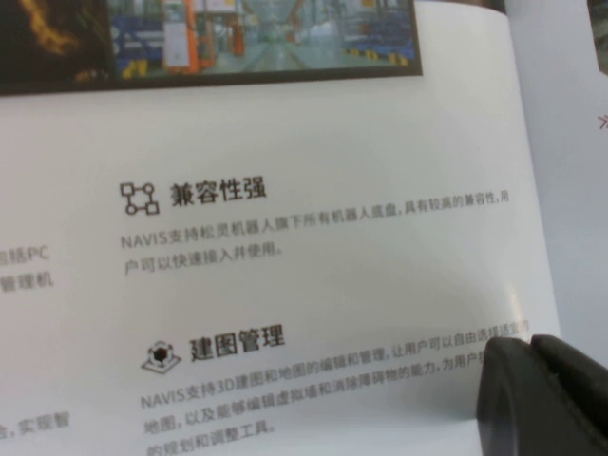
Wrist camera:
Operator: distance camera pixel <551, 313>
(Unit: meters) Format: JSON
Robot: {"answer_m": 0.13}
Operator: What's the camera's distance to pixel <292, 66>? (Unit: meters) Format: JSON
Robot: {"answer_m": 0.11}
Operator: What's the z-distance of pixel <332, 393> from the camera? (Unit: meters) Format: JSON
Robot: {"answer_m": 0.11}
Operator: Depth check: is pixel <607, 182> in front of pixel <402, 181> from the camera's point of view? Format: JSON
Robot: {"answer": false}
